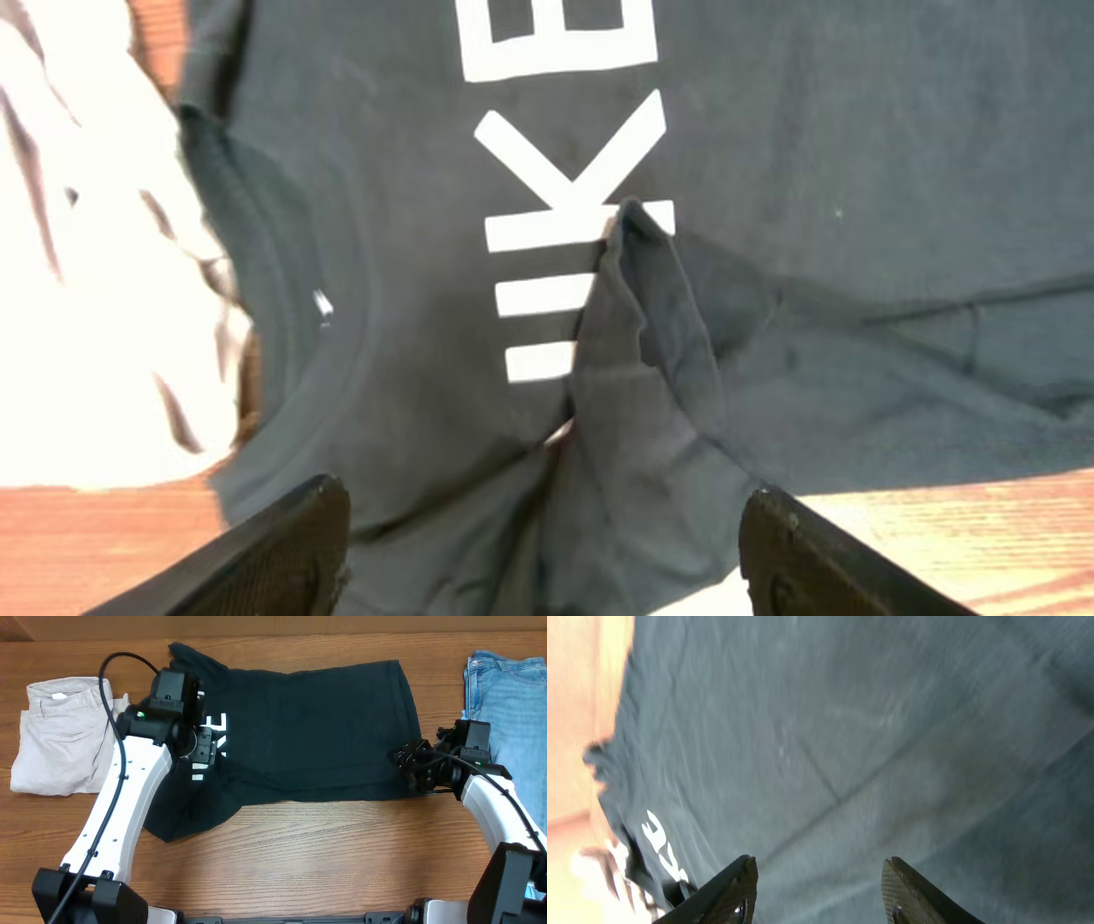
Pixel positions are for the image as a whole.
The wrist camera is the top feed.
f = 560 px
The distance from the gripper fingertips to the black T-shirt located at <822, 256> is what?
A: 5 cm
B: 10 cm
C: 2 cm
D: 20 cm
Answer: D
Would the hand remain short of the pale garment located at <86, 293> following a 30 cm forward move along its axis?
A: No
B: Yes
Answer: A
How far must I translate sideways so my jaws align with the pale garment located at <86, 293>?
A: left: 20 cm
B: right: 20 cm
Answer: A
